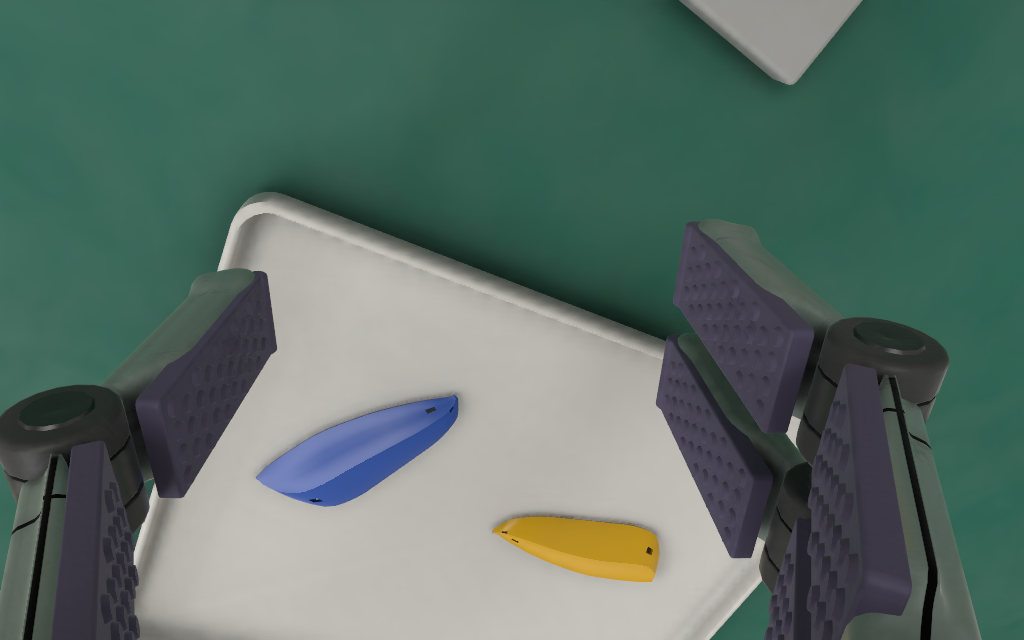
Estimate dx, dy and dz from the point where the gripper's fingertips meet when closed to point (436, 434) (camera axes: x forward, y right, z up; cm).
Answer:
(10.2, -1.9, -3.6)

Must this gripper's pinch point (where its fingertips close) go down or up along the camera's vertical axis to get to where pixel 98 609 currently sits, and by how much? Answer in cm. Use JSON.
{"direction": "down", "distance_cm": 2.3}

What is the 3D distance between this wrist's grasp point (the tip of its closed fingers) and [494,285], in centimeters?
7.2

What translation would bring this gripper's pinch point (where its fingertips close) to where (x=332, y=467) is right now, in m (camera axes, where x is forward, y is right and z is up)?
(0.101, -0.055, -0.047)

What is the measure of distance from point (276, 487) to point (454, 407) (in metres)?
0.07

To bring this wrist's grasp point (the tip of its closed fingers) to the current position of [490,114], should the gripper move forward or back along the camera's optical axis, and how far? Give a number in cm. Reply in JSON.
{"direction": "forward", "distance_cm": 5.7}

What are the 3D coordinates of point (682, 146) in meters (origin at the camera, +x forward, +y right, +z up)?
(0.198, 0.051, 0.052)

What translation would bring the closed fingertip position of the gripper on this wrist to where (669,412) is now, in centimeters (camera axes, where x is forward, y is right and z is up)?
(1.4, 4.2, -1.6)

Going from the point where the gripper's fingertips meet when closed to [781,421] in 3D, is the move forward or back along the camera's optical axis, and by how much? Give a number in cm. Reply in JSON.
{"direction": "back", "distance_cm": 3.2}

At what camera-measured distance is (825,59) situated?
0.624 ft

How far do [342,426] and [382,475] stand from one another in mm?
25

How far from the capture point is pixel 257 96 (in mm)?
179

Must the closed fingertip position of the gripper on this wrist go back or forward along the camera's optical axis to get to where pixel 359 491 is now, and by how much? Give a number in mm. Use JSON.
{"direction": "forward", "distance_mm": 111}

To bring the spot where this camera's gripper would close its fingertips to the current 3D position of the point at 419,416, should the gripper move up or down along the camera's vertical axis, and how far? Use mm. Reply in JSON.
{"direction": "down", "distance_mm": 29}

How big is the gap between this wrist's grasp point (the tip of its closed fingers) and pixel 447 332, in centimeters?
8.7

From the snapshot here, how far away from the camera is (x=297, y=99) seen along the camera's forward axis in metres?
0.18

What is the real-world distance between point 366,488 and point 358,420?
0.03 m

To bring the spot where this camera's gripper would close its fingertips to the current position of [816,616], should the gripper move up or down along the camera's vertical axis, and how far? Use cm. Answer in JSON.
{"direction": "down", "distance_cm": 2.4}

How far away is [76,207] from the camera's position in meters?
0.19

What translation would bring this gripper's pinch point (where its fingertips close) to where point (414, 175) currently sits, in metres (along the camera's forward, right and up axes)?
(0.064, -0.021, 0.047)
